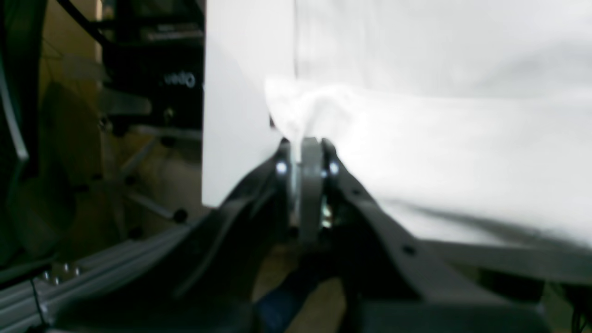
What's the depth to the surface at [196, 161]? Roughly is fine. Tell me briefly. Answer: Roughly 48 inches.
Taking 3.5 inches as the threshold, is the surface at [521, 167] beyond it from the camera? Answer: Yes.
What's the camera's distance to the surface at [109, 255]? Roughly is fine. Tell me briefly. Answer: Around 17 inches.
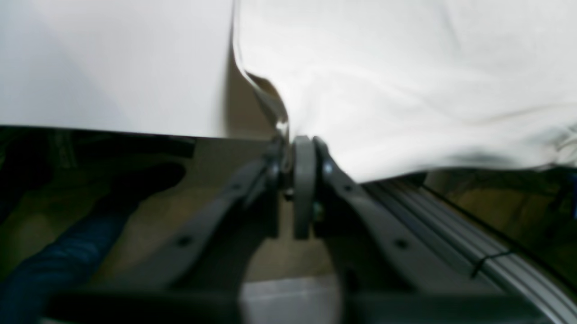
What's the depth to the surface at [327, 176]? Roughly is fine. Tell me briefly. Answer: Roughly 4 inches.
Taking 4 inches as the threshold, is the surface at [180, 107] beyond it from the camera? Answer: Yes.
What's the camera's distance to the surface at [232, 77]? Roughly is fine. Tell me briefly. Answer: Around 8 inches.
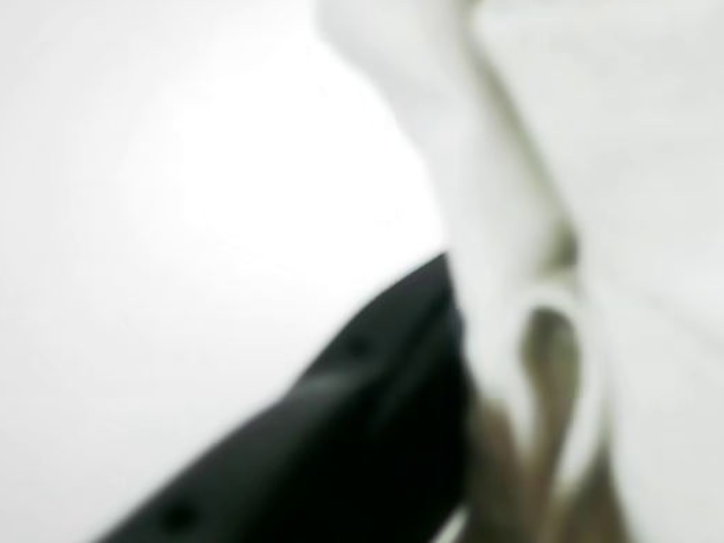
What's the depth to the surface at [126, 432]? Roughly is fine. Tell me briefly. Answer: Roughly 7 inches.
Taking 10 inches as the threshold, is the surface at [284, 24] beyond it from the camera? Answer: No.
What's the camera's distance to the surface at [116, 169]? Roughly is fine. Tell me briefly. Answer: Around 6 inches.
